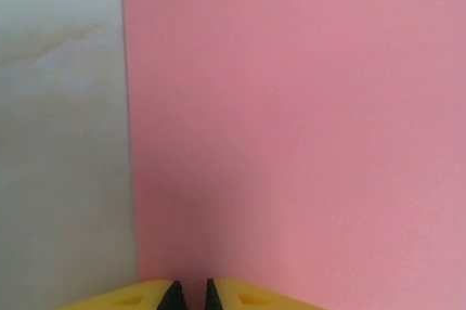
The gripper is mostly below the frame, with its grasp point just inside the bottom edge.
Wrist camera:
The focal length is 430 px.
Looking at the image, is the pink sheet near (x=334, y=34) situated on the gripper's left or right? Right.
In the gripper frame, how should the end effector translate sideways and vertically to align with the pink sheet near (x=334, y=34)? 27 millimetres to the right and 55 millimetres up.
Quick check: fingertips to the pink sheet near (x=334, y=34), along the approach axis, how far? 11 millimetres.
